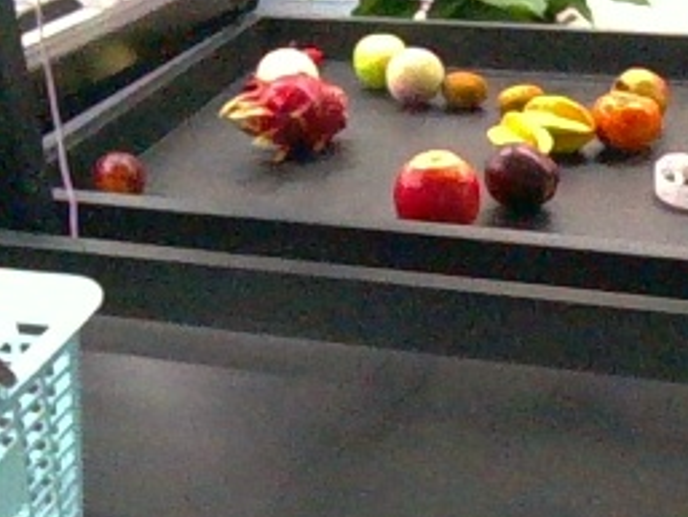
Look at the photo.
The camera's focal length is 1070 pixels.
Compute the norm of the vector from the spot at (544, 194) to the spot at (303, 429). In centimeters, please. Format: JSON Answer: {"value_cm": 46.2}
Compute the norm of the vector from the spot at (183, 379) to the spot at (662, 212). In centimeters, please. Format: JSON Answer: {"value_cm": 55.8}
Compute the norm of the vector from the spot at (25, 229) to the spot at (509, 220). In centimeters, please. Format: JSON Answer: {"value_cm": 50.0}
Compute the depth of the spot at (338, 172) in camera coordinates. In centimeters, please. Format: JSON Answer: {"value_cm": 129.6}
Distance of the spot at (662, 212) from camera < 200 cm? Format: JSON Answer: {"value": true}
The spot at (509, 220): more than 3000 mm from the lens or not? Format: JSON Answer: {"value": false}
